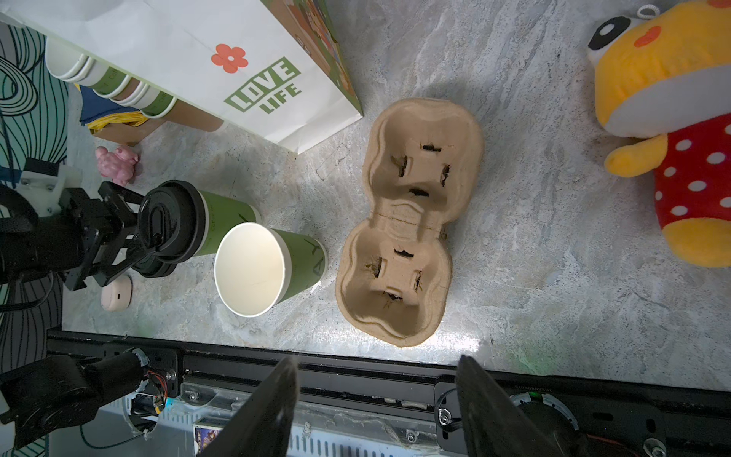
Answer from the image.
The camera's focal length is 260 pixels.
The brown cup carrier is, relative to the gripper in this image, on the right.
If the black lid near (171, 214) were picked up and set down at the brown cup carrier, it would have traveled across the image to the right.
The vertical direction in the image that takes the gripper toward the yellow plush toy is up.
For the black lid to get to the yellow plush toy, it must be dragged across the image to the right.
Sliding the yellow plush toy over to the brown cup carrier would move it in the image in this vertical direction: down.
